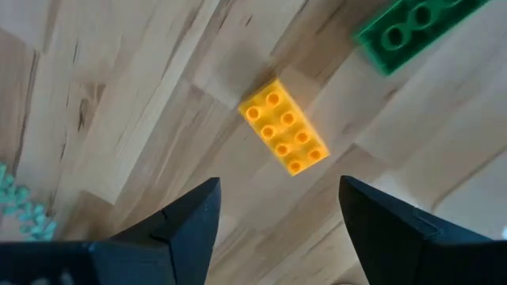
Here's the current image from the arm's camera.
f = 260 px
Check whether the width of the yellow block at (x=284, y=138) is under 3 inches. Yes or no? Answer: Yes
Can you measure the green block at (x=412, y=29) to the yellow block at (x=284, y=138) (inches)? Tell me briefly. Answer: Best guess: 4 inches.
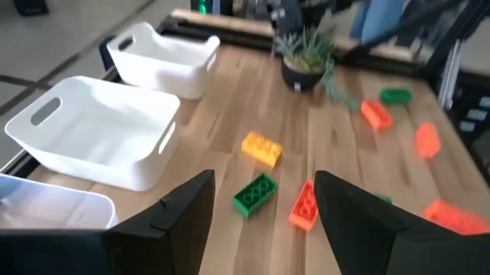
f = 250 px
Check whether the width of the green block at (x=255, y=194) is under 2 inches. Yes or no? Answer: Yes
Can you measure the green block at (x=255, y=194) to the red-orange block at (x=304, y=205) (inches)? Tell me briefly. Answer: Best guess: 3 inches.
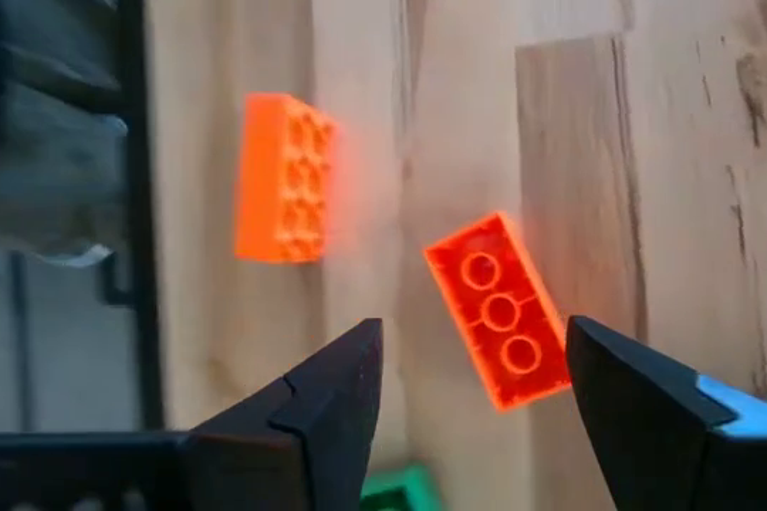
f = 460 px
Check whether the width of the orange block at (x=281, y=176) is under 3.6 inches. Yes or no? Answer: Yes
Can you measure the red block at (x=502, y=311) to the orange block at (x=281, y=176) (inches)? Tell me briefly. Answer: Best guess: 4 inches.
